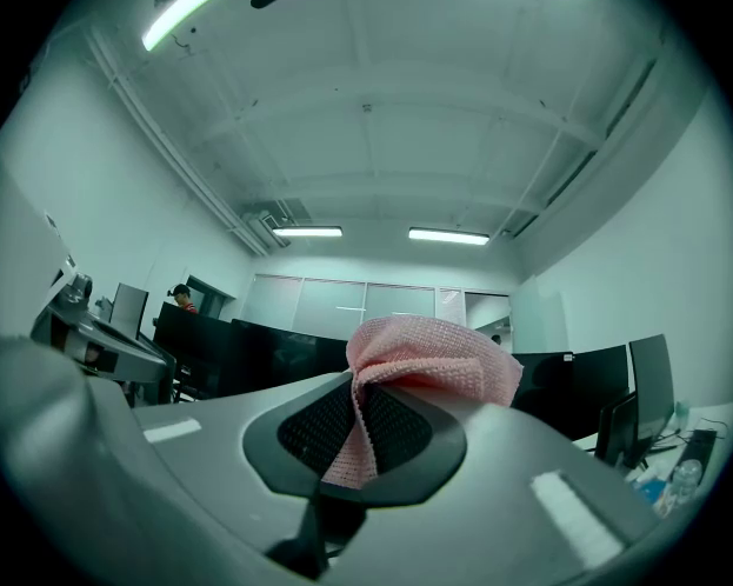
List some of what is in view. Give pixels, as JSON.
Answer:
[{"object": "cloth", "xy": [426, 357]}]

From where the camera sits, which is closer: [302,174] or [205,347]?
[205,347]

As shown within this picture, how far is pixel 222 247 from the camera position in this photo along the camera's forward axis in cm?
268.7

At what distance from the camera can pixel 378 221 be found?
11.207 ft

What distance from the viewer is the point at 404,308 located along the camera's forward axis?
281.3cm

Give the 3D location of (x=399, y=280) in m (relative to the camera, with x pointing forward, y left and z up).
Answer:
(2.986, -0.561, 0.209)

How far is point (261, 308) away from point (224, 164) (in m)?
2.644

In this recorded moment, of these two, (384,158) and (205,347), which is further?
(384,158)

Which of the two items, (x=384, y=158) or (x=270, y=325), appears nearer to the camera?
(x=384, y=158)

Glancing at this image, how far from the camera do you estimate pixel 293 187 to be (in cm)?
257.9

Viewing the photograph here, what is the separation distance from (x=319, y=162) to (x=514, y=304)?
3.827 meters

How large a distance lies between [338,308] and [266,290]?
1.540 meters

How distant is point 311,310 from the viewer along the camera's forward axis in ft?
9.689

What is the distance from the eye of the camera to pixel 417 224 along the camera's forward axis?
10.853ft

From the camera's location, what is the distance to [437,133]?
1.619 meters

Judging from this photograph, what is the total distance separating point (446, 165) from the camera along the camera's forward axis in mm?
2030

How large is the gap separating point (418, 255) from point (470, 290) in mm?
1085

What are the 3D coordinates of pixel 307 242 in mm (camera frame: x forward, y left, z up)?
(3467, 1212, 1028)
